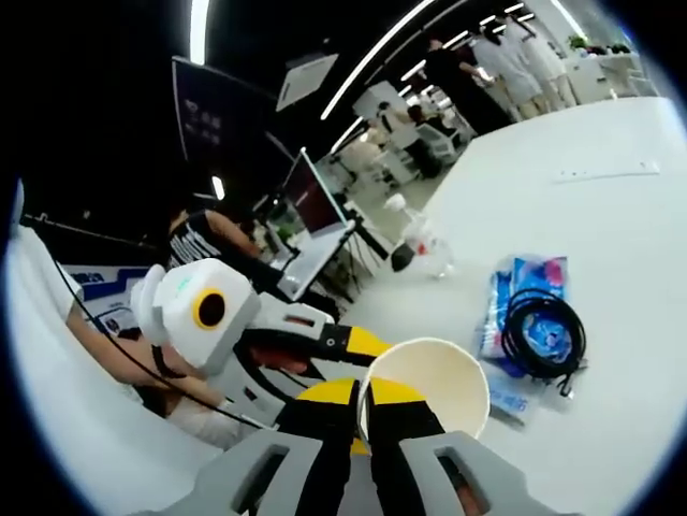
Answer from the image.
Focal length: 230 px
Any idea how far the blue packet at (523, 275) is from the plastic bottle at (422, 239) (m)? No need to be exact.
0.19

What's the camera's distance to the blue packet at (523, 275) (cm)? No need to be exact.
24

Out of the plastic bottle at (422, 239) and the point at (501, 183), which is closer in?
plastic bottle at (422, 239)

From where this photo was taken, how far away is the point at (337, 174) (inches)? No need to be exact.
200

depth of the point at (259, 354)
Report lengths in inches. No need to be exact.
7

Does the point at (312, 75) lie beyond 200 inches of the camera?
No.

